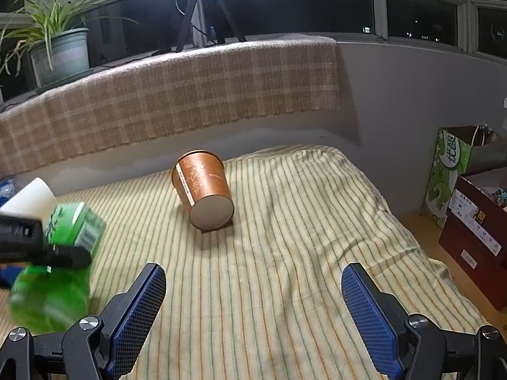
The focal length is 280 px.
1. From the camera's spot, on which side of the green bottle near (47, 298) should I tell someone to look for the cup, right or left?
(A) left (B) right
(B)
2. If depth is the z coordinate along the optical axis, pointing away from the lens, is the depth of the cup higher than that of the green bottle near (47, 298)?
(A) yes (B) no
(A)
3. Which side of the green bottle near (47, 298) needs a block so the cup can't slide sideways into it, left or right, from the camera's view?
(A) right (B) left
(A)
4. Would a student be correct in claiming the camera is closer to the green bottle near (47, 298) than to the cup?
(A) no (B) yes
(B)
